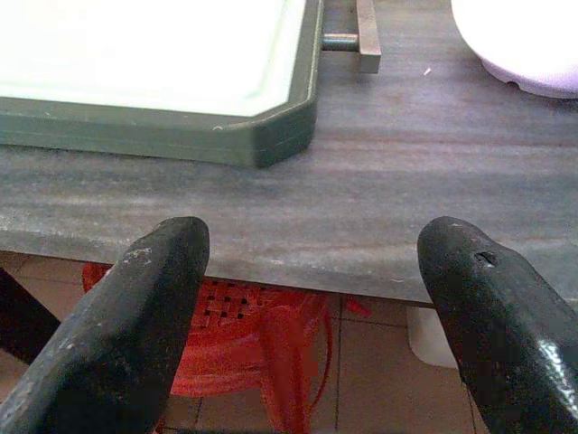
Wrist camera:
Prompt: How far back from the lens is the spot at pixel 462,142?
A) 12 centimeters B) 17 centimeters
Response: B) 17 centimeters

Prompt: Tell me the distance from the camera to the spot at pixel 193,382.
A) 22 centimeters B) 39 centimeters
Response: B) 39 centimeters

Prompt: In terms of distance to the camera, which is greater: the spot at pixel 16,127 or the spot at pixel 323,86?
A) the spot at pixel 323,86 B) the spot at pixel 16,127
Response: A) the spot at pixel 323,86

Prompt: What's the z-distance of the spot at pixel 129,205 from the camera?
A) 2 centimeters B) 14 centimeters C) 4 centimeters D) 7 centimeters
Response: B) 14 centimeters

Prompt: How far is the spot at pixel 415,321 from where the picture was taken?
A) 78 centimeters B) 56 centimeters
Response: A) 78 centimeters

